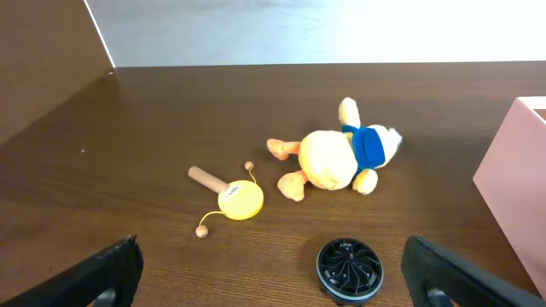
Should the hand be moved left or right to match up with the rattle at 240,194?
I'm going with left.
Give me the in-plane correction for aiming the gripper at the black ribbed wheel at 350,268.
Correction is 6.0 cm right and 10.5 cm down.
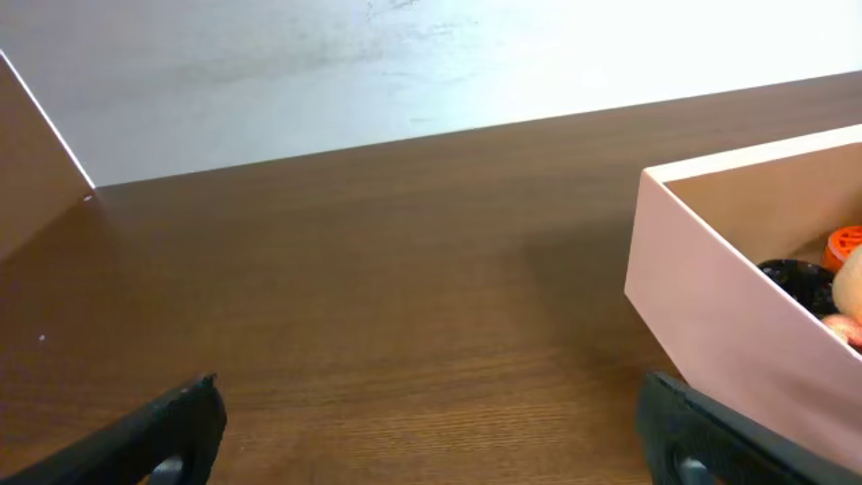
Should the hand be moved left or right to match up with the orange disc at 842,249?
I'm going with right.
